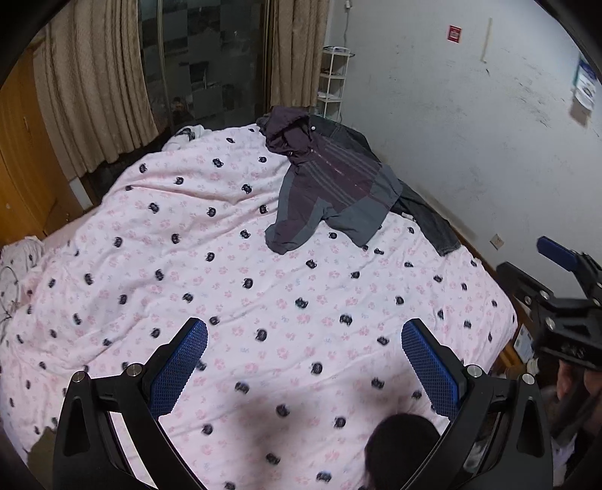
**how far apart the surface at (184, 218) and the surface at (331, 259)
Report lengths in cm. Write numbers in words.**
Forty-one centimetres.

**Please compare the surface at (184, 218) and the surface at (167, 108) and say which is nearer to the camera.**
The surface at (184, 218).

**I'd like to know which is nearer the camera: the surface at (271, 371) or the surface at (331, 259).**
The surface at (271, 371).

**Give me the depth of the surface at (410, 137). Report lengths in cm. Write numbers in words.**
One hundred thirty centimetres.

**camera-to-surface at (219, 78) minus camera-to-surface at (314, 189)? Report lengths in cm. Write numbers in words.**
Fifty-four centimetres.

**What distance separates the surface at (219, 78) from the surface at (314, 189)? Report lengths in cm. Write numbers in words.**
One hundred thirty-six centimetres.

